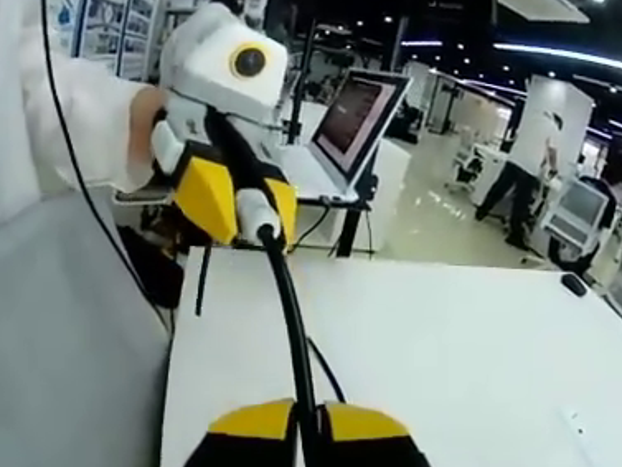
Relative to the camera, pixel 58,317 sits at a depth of 23.7 centimeters.
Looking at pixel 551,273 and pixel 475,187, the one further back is pixel 475,187.
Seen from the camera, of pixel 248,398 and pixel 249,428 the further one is pixel 248,398.
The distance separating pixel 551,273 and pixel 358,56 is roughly 439.7 centimeters.
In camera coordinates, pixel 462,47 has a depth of 478.7 centimeters.
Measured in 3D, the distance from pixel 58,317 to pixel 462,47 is 619.2 centimeters.
